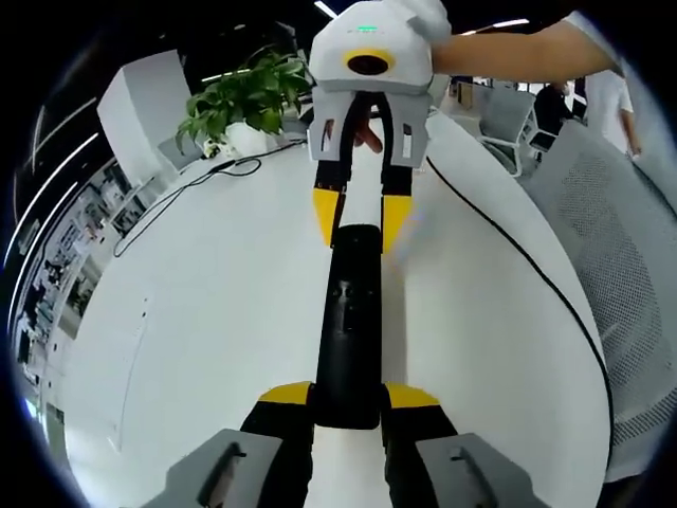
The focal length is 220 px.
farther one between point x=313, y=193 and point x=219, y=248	point x=219, y=248
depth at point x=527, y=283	17.4 cm
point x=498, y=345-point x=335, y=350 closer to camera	point x=335, y=350
